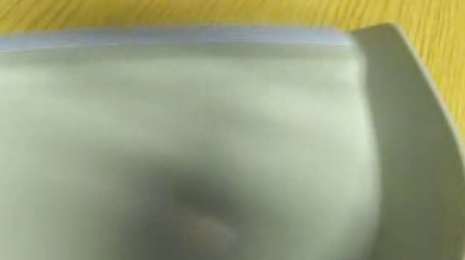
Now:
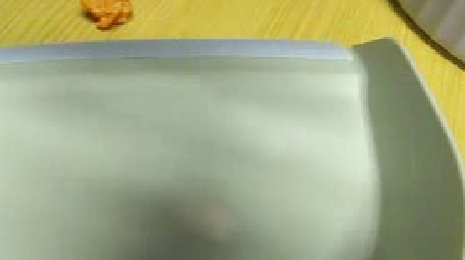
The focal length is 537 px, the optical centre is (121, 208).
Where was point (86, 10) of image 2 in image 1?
out of view
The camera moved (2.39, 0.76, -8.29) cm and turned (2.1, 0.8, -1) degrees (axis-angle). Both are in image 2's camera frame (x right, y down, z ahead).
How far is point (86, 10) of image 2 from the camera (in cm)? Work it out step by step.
Match in image 1: out of view, so can't triangulate
Depth ≈ 31.5 cm
